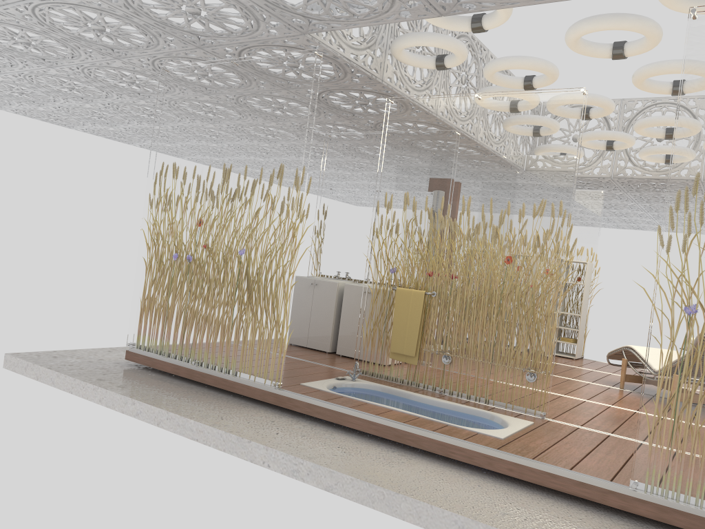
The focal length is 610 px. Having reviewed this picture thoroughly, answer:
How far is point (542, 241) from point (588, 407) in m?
1.71

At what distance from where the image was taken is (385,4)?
13.6ft

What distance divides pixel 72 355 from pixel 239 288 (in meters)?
2.06

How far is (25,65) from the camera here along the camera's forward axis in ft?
22.7

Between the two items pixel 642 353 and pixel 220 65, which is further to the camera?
pixel 642 353

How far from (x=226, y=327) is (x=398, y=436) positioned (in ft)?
5.65

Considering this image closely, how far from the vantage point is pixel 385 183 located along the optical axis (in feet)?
18.6

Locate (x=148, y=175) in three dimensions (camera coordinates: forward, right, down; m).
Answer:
(5.62, -1.88, -0.81)

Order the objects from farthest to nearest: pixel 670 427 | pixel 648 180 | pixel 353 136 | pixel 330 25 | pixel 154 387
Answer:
1. pixel 648 180
2. pixel 353 136
3. pixel 154 387
4. pixel 330 25
5. pixel 670 427

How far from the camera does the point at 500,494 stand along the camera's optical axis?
3.44m

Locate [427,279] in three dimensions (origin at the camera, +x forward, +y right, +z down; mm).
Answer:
(5388, 659, 131)

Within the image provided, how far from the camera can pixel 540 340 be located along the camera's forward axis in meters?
4.82

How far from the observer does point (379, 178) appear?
18.8ft

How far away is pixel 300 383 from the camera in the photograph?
499cm

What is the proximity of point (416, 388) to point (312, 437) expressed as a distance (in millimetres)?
1553

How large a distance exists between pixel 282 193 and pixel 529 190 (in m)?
1.98

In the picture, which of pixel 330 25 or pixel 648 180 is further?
pixel 648 180

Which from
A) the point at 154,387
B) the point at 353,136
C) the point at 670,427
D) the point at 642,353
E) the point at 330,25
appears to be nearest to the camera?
the point at 670,427

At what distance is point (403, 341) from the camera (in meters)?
5.38

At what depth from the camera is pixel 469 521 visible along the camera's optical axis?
3.04 metres

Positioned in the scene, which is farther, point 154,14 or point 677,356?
point 154,14

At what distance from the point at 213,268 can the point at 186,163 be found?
1000 mm

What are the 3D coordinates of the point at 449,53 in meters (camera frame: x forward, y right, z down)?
(7.05, 1.12, -2.44)
